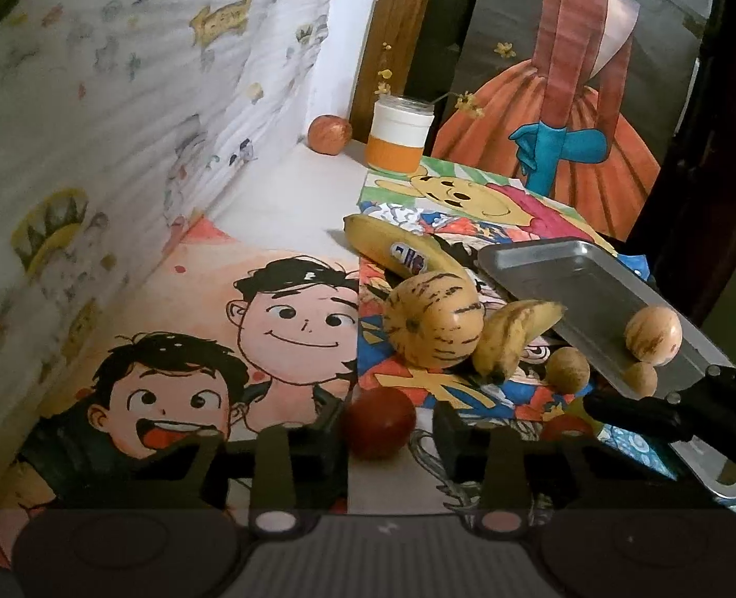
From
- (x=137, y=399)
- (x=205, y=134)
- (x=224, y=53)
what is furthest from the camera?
(x=205, y=134)

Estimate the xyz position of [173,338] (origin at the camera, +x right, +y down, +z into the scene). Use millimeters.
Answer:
(-102, 19, 183)

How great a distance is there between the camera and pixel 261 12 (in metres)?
0.196

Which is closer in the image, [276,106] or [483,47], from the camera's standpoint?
[276,106]

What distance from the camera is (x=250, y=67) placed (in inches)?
9.81

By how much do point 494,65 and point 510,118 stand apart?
0.127 m

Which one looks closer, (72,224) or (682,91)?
(72,224)

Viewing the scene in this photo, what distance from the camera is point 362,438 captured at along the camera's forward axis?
14.6 cm

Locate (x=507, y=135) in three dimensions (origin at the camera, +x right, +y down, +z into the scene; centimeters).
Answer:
(30.7, -36.9, 76.8)

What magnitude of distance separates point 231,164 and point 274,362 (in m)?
0.157

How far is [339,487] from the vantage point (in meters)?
0.137

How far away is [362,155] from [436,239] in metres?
0.278

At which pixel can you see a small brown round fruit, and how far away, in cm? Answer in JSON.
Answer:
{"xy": [641, 378], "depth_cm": 21.2}

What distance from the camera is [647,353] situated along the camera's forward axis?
0.245 meters

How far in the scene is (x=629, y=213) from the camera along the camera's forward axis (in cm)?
83.9

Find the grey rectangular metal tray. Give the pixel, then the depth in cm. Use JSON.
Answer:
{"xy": [556, 273], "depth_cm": 35.3}

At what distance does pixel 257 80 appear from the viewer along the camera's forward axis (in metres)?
0.263

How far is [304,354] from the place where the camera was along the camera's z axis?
0.658ft

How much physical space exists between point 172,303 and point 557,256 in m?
0.367
